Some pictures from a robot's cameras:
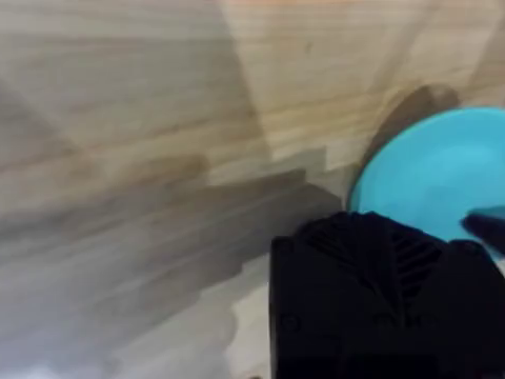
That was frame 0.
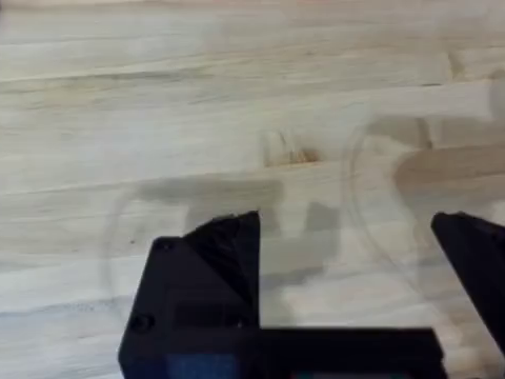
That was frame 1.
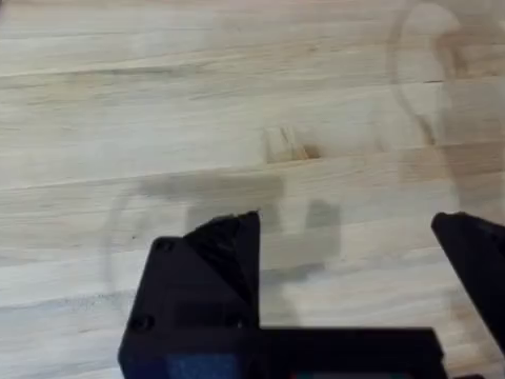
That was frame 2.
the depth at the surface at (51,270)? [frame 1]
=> About 46.7 cm.
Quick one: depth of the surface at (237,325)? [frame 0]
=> 19.9 cm.
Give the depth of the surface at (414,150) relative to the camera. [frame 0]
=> Its depth is about 20.5 cm.
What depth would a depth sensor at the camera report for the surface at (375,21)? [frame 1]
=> About 53.1 cm from the camera.
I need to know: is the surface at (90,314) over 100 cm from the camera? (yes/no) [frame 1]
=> No.
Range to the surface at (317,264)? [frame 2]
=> 50.2 cm or so.
